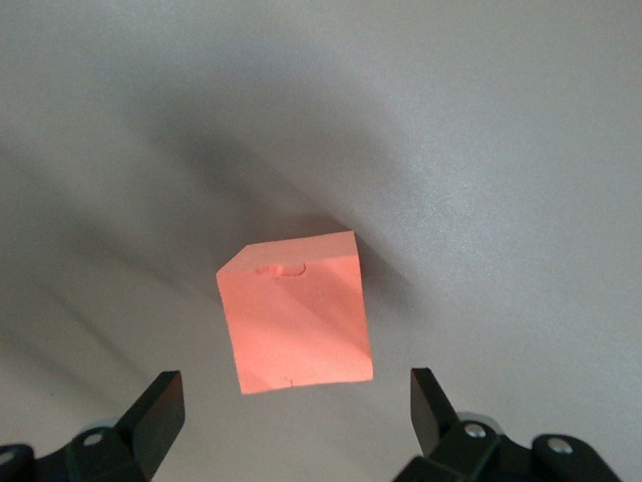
the block located at 297,315 fingertip range = 0.028m.
